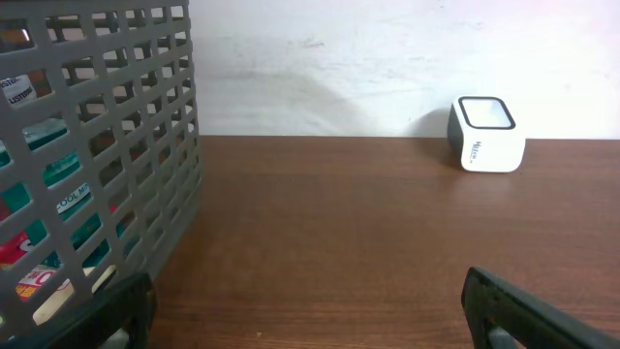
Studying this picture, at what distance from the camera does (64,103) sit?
173 mm

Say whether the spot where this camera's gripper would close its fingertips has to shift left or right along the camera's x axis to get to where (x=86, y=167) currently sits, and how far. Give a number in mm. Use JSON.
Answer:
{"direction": "left", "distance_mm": 138}

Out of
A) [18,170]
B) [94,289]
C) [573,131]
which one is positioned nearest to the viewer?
[18,170]

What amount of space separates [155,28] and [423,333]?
0.34m

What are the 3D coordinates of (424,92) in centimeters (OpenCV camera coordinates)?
(21.1, -15.2, 57.8)

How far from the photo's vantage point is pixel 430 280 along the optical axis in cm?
31.2

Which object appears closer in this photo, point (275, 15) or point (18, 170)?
point (18, 170)

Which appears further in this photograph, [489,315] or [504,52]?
[504,52]

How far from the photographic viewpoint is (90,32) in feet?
0.62

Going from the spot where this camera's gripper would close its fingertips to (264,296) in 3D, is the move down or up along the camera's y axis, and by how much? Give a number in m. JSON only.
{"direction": "down", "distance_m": 0.082}

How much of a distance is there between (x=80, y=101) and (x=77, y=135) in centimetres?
2.0

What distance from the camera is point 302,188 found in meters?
0.47

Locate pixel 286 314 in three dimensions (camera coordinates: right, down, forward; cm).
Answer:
(-2.2, 12.6, 28.3)

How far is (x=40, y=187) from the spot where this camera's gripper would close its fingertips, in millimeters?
158

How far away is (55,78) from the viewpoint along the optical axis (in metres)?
0.17

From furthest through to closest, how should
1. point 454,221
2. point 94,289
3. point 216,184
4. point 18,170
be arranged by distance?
1. point 216,184
2. point 454,221
3. point 94,289
4. point 18,170

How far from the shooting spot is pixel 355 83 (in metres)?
0.58

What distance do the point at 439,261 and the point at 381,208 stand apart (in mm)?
105

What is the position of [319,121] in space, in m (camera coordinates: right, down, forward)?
(0.018, -0.107, 0.628)

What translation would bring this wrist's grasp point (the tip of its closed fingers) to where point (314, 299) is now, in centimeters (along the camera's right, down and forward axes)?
(0.5, 8.3, 20.2)

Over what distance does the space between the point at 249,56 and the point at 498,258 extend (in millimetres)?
500

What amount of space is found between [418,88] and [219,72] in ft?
1.22

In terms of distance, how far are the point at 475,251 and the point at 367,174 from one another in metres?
0.20

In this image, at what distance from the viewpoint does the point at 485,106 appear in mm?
512

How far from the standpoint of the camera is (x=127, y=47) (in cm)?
22.2

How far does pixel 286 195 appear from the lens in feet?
1.48
